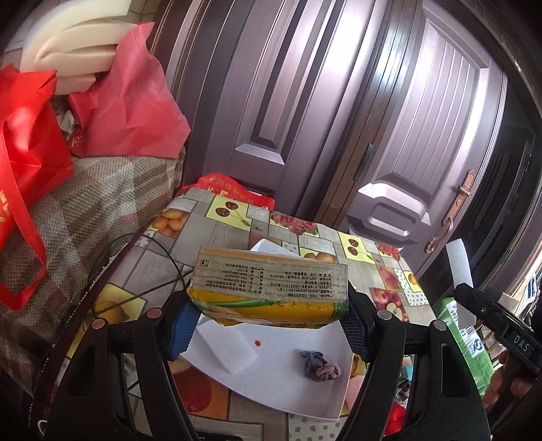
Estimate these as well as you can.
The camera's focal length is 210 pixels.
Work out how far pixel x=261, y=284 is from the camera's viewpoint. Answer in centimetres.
8.7 cm.

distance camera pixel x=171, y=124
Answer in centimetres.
43.2 cm.

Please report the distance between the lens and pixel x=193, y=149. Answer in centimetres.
68.5 cm.

